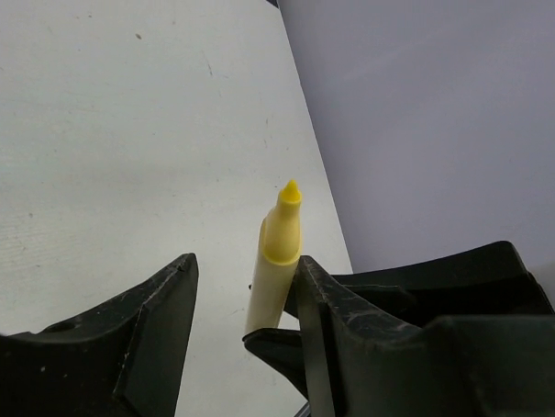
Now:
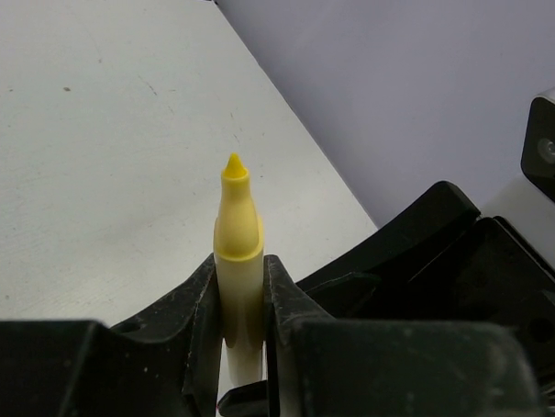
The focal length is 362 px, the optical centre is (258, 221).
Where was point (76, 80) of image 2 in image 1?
[149, 31]
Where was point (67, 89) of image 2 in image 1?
[138, 36]
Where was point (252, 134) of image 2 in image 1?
[279, 145]
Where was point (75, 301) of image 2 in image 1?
[90, 243]
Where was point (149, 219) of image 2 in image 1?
[174, 189]
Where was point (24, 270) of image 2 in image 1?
[53, 195]
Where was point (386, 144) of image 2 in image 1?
[386, 199]
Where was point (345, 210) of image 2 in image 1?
[332, 244]
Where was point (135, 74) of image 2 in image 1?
[199, 48]
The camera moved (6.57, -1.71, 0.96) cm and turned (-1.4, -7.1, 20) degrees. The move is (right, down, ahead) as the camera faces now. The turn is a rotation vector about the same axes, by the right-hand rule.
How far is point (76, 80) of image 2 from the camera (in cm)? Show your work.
In image 1: (149, 31)
Lens distortion: small
Corrected for the turn = (149, 31) rotated by (1.4, 7.1, -20) degrees = (137, 68)
Parallax in x = 137 − 76 = 61 px
Pixels from centre = 137 − 258 = -121 px
Depth = (focal length × move right − pixels from centre × move ahead) / parallax = (362 × 6.57 − (-121) × 0.96) / 61 = (2378.34 − (-116.16)) / 61 = 2494.5 / 61 = 40.9 cm
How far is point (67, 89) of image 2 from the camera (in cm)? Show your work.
In image 1: (138, 36)
Lens distortion: small
Corrected for the turn = (138, 36) rotated by (1.4, 7.1, -20) degrees = (129, 76)
Parallax in x = 129 − 67 = 62 px
Pixels from centre = 129 − 258 = -129 px
Depth = (focal length × move right − pixels from centre × move ahead) / parallax = (362 × 6.57 − (-129) × 0.96) / 62 = (2378.34 − (-123.84)) / 62 = 2502.18 / 62 = 40.4 cm
